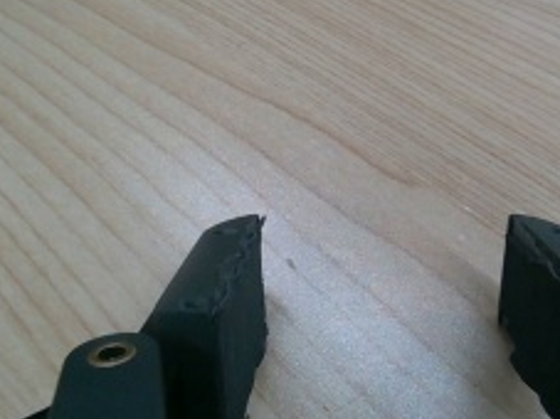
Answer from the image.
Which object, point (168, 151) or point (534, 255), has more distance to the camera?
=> I'd go with point (168, 151).
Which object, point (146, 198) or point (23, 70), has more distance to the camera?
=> I'd go with point (23, 70).
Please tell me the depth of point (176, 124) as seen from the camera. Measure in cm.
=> Its depth is about 14.3 centimeters.
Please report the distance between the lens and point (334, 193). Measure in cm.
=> The depth is 12.5 centimeters.
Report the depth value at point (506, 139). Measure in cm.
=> 12.7 centimeters or so.
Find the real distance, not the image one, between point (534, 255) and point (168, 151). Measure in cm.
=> Roughly 9.2 centimeters.
